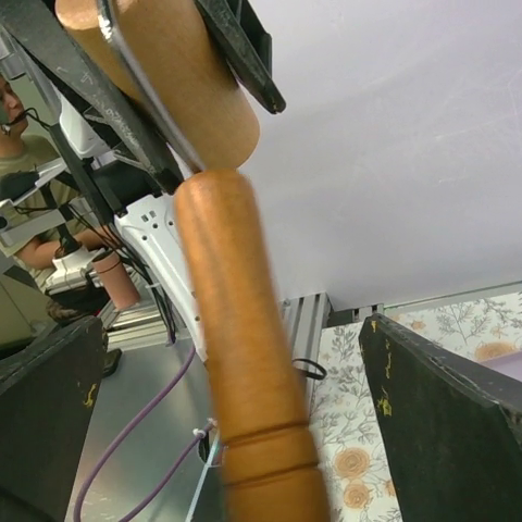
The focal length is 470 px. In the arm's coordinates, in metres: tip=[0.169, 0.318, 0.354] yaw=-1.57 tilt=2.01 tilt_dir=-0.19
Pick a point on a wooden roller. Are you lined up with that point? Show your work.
Wooden roller: pixel (202, 97)
Spot straight below the gripper: below the image
Error right in the image ≈ 0.015 m
Error up in the image ≈ 0.052 m
Image right, in the arm's axes = (cos(yaw), sin(yaw)) = (cos(-1.57), sin(-1.57)) = (0.001, -1.000)
Image up, in the arm's axes = (-sin(yaw), cos(yaw)) = (1.000, 0.001)
Move = error right × image right + error up × image up = 0.015 × (0.001, -1.000) + 0.052 × (1.000, 0.001) = (0.052, -0.015) m
Goal = tip + move = (0.169, 0.318) + (0.052, -0.015) = (0.221, 0.303) m
Distance to move = √(0.052² + (-0.015)²) = 0.054 m
Lined up (within 0.02 m)? 0.054 ≥ 0.02, so no
